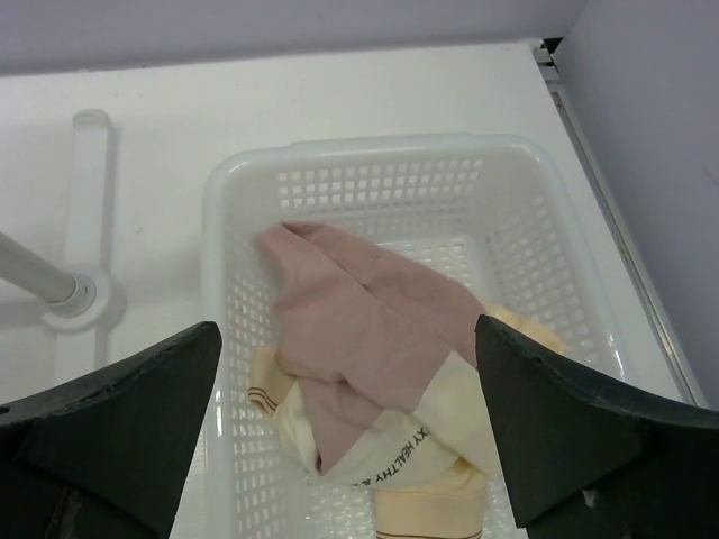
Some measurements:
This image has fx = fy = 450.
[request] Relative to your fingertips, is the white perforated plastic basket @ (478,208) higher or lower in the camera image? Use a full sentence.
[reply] In the camera image, the white perforated plastic basket @ (478,208) appears higher than the fingertips.
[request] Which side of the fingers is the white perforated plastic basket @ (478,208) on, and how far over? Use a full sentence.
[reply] The lateral offset of the white perforated plastic basket @ (478,208) from the gripper fingertips is 10.9 centimetres to the right.
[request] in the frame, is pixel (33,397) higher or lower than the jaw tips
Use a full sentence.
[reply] In the frame, pixel (33,397) appears lower than the jaw tips.
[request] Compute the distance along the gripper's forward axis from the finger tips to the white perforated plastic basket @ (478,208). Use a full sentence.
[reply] Depth-wise, along the approach, the white perforated plastic basket @ (478,208) lies in front of the fingers by 21.3 centimetres.
